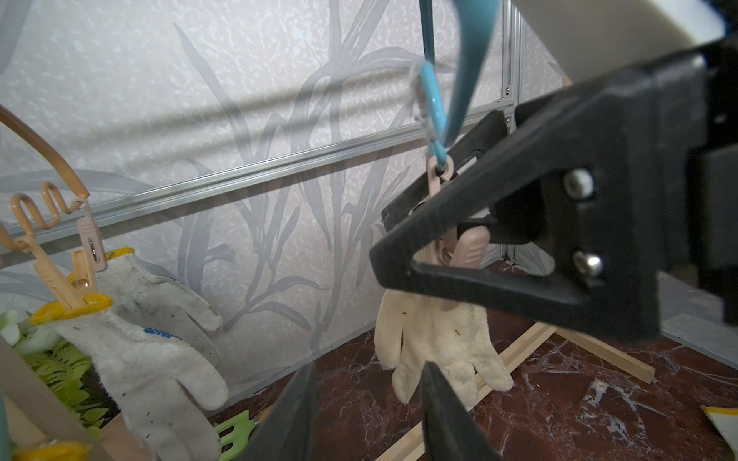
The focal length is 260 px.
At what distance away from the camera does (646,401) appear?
374mm

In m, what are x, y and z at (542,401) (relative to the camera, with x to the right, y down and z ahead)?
(0.271, 0.251, 0.401)

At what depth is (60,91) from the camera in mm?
332

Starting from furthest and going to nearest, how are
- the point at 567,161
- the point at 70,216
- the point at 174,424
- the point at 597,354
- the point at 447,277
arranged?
the point at 597,354, the point at 70,216, the point at 174,424, the point at 447,277, the point at 567,161

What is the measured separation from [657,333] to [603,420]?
45.0 centimetres

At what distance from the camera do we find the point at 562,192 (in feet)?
0.240

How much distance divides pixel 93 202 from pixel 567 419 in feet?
2.451

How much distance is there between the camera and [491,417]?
0.395m

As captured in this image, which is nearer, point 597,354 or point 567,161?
point 567,161

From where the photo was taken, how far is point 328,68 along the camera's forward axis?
462mm

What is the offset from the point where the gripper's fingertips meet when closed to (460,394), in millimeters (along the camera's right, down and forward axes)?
(48, 30, 40)

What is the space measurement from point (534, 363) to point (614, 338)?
1.580 feet

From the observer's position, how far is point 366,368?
0.513m

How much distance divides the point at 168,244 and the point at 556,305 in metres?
0.520

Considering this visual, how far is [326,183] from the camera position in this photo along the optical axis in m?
0.517

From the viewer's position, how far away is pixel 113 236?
39.3cm

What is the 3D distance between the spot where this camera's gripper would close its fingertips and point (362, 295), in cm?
53.4

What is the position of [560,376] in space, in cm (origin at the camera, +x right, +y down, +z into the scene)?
(31.9, 22.9, 42.8)

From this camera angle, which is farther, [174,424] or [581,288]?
[174,424]

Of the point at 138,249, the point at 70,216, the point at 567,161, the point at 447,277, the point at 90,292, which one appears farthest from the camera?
the point at 138,249

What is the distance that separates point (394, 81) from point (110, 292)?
0.546m

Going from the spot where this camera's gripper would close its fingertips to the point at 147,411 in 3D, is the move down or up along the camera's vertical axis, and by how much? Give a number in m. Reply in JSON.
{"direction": "down", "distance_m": 0.116}

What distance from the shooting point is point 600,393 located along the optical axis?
1.293 feet

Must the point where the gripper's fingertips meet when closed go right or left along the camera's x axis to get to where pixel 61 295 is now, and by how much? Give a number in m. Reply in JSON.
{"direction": "left", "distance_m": 0.248}

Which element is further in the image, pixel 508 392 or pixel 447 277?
pixel 508 392

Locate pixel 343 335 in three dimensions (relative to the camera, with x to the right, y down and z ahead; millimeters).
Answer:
(-57, 238, 623)

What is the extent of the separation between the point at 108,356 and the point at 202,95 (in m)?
0.342
